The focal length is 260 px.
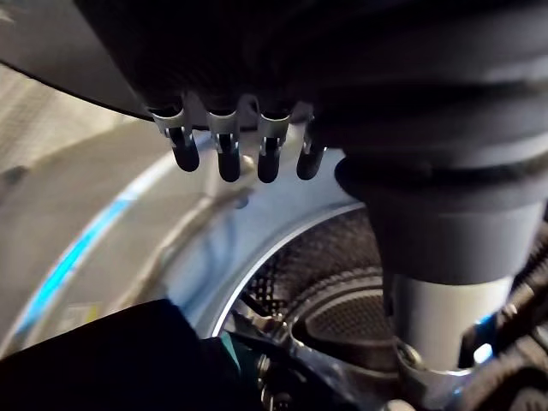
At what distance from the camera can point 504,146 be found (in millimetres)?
45

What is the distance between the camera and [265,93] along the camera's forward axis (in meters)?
0.078

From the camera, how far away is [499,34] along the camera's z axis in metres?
0.038

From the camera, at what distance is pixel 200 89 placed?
8.5 cm

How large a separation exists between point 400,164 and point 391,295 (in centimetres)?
4.2

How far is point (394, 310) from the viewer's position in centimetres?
8.5

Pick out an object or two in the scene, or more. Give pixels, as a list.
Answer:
- perforated metal drum (334, 282)

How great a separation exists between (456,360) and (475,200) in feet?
0.202

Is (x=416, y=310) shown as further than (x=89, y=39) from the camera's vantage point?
No

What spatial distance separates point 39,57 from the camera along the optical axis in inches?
6.70

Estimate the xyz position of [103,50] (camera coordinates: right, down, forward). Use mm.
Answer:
(-118, -108, 171)

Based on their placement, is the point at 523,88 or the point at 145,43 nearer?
the point at 523,88

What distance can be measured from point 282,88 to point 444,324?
0.247 ft

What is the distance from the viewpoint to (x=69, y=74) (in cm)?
17.1

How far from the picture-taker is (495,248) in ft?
0.176

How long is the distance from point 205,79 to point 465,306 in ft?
0.298

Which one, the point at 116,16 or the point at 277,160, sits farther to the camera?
the point at 277,160

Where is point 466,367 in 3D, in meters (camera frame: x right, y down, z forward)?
(0.060, 0.050, 0.084)
